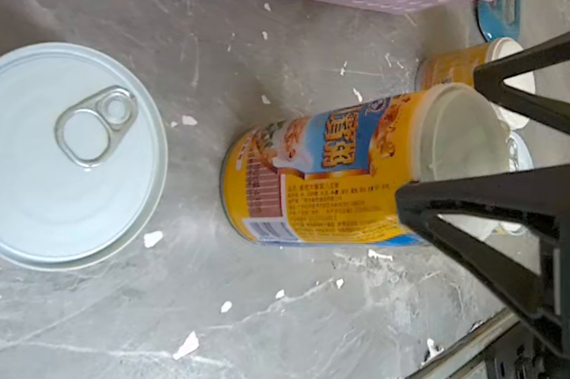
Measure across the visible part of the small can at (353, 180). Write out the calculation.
Physical span ≈ 15.2 cm
Edges: (225, 209), (507, 146)
Span in pixels = √((507 − 225)² + (209 − 146)²) = 289 px
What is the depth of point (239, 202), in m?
0.315
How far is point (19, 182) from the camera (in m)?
0.196
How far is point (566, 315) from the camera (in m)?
0.191
